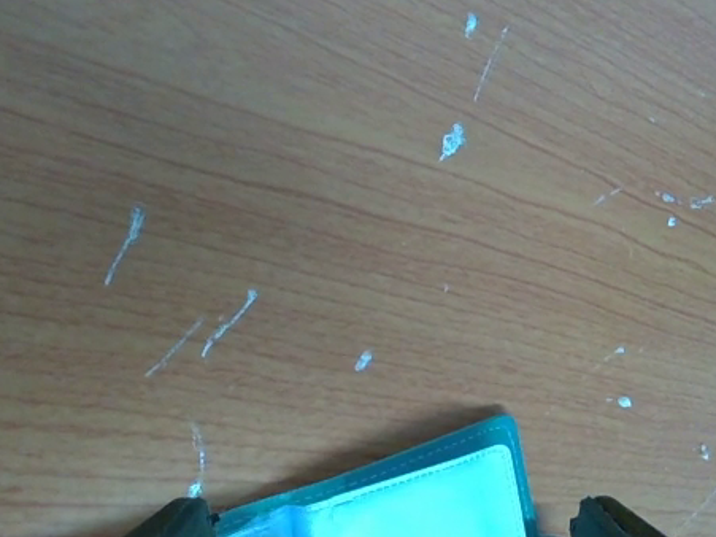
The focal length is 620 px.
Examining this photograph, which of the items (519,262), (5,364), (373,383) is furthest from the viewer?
(519,262)

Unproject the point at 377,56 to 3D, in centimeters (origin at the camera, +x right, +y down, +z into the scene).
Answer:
(0.6, -5.9, 17.9)

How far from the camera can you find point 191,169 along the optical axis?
153 millimetres

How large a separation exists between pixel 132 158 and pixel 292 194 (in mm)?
39

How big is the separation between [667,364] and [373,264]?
0.412ft

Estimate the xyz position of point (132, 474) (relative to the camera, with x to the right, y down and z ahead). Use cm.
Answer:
(-5.1, 4.7, 14.0)

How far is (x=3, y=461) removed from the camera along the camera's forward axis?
12.9 centimetres

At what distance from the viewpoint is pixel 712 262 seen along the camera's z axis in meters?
0.238

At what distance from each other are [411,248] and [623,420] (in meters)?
0.101

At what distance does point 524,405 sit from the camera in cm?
19.1

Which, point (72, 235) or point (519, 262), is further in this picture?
point (519, 262)

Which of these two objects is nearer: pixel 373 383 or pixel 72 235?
pixel 72 235

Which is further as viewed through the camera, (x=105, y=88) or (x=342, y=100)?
(x=342, y=100)

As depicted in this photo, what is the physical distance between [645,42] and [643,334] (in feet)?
0.356

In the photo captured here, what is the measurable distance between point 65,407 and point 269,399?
0.046 meters

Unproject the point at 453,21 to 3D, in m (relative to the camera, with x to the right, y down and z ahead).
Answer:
(0.029, -0.075, 0.192)

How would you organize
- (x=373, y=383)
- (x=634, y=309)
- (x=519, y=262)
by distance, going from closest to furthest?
(x=373, y=383) < (x=519, y=262) < (x=634, y=309)

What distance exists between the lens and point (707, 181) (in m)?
0.240

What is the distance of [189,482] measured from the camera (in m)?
0.145

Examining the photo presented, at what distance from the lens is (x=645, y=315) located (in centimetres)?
21.9

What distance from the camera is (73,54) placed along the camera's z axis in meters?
0.144

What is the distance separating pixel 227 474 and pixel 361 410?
0.126 feet

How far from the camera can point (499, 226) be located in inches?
7.59
